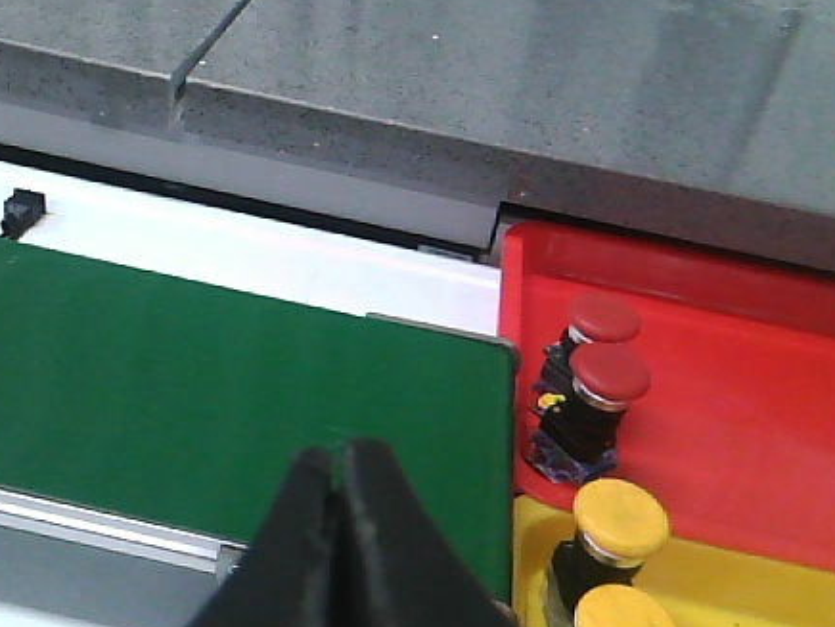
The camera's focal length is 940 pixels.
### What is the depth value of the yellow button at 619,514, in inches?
Looks like 15in.

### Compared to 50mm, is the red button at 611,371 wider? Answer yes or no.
no

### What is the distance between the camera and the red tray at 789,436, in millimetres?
539mm from the camera.

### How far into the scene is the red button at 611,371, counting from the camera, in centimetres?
Roughly 45cm from the viewpoint.

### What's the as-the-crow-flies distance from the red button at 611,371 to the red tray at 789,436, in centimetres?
About 16cm, straight-line.

